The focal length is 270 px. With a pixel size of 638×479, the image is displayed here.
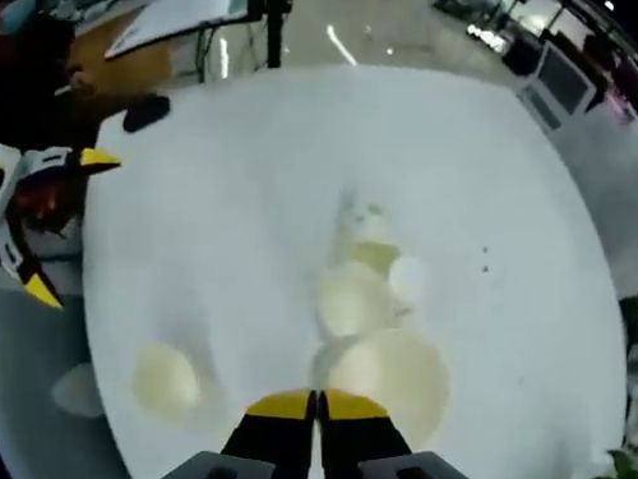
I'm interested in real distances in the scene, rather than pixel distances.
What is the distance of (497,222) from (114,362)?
2.056 ft

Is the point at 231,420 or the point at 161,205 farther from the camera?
the point at 161,205

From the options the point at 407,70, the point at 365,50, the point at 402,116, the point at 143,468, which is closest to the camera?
the point at 143,468

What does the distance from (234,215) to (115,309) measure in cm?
20.7

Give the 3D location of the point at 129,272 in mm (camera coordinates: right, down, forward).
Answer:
(-251, 37, 293)

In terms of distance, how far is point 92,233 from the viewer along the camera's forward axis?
0.304 meters

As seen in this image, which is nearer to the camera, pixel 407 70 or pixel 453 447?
pixel 453 447

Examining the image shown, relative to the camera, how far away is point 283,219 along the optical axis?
0.349m

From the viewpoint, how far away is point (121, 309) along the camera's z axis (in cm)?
27.3

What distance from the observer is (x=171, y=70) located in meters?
1.405

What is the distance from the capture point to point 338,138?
417 millimetres

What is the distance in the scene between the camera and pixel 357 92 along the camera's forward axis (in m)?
0.477

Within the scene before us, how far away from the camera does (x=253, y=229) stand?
33.8 cm

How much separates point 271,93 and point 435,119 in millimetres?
327

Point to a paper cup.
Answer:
[389,374]

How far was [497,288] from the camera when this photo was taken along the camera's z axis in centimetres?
35.6

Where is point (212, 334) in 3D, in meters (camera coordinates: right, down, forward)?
(-0.124, 0.107, 0.282)

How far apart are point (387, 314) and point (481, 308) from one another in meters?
0.206

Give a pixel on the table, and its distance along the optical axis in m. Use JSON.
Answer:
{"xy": [504, 189], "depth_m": 0.443}
